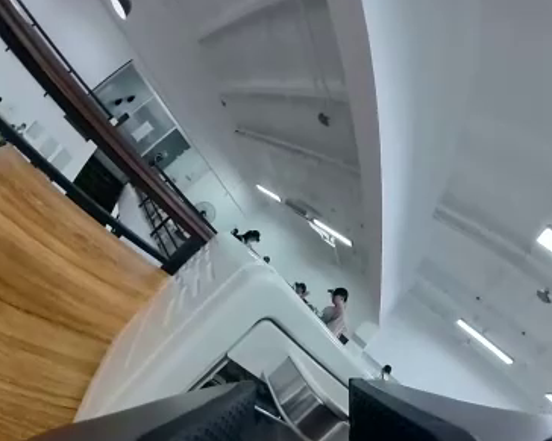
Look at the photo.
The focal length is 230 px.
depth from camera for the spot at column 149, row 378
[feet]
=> 0.3
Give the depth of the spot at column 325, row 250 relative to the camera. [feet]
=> 19.0
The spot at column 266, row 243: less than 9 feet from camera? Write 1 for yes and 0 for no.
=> 0
